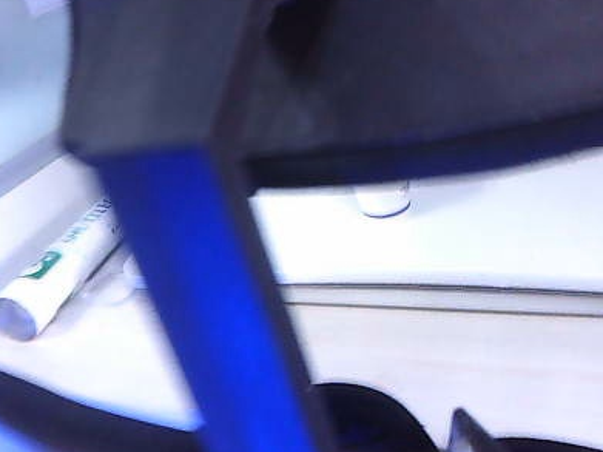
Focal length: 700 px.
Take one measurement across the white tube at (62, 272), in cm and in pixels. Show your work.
Real size ≈ 6.7 cm
Endpoints: (43, 253), (77, 287)
Size in the image = √((77 − 43)² + (287 − 253)²) = 48 px
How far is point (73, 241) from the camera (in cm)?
97.5
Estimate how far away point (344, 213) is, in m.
0.878
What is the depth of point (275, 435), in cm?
18.6
